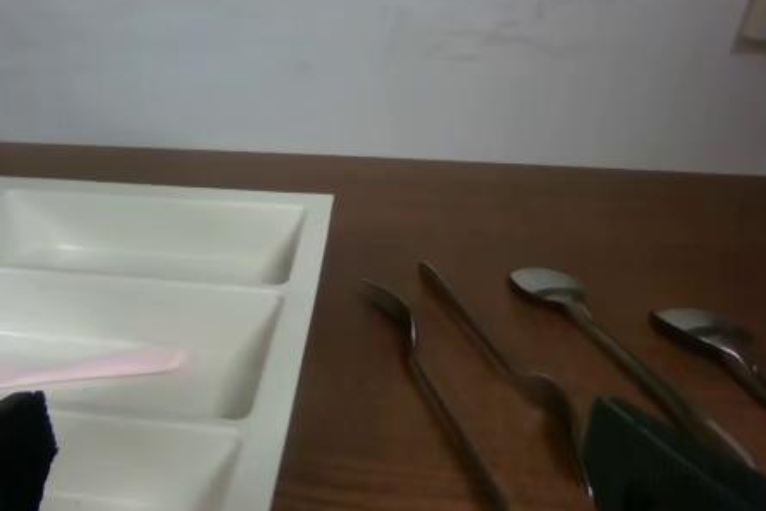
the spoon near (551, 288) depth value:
40.2 centimetres.
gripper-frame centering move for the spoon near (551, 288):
17.1 centimetres to the right, then 14.3 centimetres down.
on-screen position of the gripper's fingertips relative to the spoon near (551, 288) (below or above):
Below.
